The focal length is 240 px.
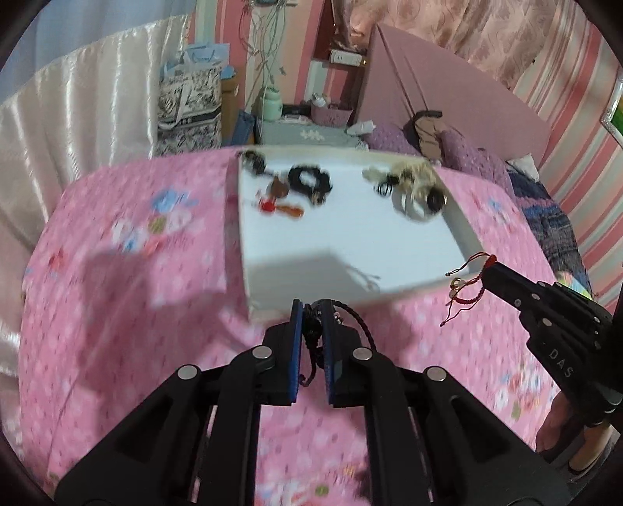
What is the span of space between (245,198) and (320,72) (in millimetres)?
1000

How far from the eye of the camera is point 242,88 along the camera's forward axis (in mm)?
917

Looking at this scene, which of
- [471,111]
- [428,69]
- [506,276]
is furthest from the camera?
[471,111]

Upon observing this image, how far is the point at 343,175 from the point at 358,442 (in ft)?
1.168

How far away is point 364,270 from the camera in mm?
276

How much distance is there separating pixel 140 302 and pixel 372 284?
254mm

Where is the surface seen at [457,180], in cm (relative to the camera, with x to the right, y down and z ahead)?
(31.8, -14.9, 43.6)

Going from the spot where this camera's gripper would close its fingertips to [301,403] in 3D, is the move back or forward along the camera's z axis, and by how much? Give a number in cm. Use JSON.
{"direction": "forward", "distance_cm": 5.6}

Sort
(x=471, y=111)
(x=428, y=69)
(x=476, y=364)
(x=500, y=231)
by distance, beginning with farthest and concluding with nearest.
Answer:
(x=471, y=111) > (x=428, y=69) > (x=500, y=231) > (x=476, y=364)

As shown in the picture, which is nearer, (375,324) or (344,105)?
(375,324)

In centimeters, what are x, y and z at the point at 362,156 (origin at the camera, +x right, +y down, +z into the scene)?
(8.4, -15.1, 36.7)

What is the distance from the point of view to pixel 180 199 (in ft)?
0.899

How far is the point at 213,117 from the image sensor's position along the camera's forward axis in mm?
645

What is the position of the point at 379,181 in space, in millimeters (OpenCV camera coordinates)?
(110, -108, 367)

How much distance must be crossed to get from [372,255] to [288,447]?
232 millimetres

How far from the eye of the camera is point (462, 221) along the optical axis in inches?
12.93

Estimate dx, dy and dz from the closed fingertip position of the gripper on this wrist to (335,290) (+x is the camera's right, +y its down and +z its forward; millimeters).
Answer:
(26, 11, 125)

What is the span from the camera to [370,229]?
0.312m

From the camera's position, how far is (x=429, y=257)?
30.6 cm

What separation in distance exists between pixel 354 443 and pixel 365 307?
146 mm

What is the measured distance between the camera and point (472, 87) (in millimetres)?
903

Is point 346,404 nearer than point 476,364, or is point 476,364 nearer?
point 346,404

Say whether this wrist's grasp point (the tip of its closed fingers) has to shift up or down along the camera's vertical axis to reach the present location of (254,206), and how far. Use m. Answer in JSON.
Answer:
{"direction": "up", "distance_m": 0.088}

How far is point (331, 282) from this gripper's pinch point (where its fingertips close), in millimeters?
131

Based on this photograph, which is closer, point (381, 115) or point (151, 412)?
point (151, 412)

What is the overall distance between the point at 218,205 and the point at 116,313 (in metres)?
0.182

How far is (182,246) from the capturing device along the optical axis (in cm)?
24.3
